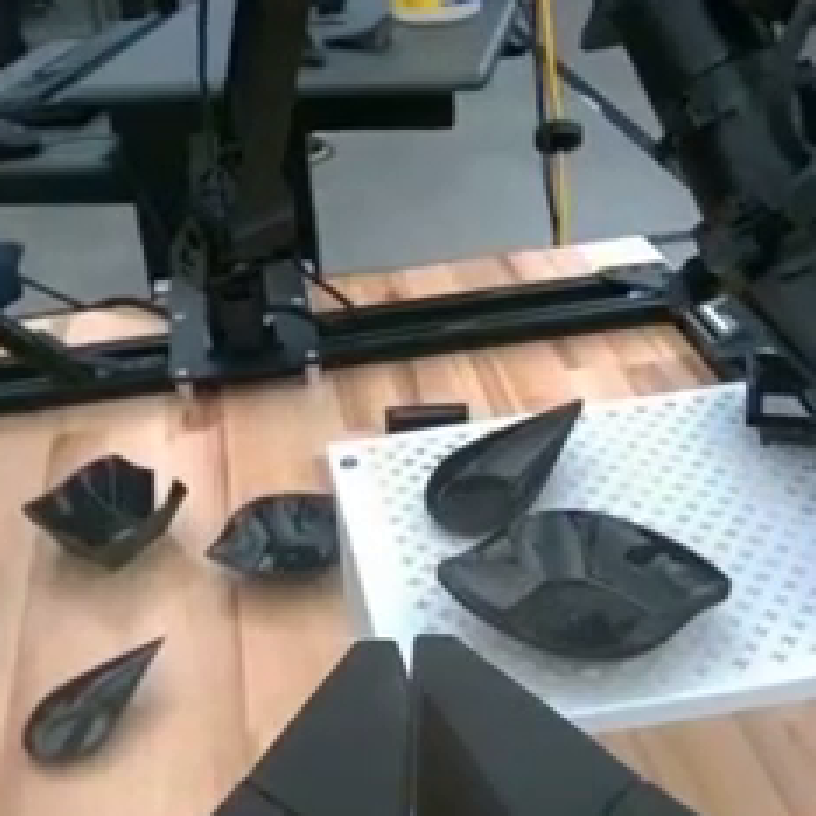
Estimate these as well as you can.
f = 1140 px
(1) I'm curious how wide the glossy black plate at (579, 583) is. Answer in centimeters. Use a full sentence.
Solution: The width across the glossy black plate at (579, 583) works out to 8.7cm.
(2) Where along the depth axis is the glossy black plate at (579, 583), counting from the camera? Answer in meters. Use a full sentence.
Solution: Relative to the camera, the glossy black plate at (579, 583) sits at a depth of 0.444m.
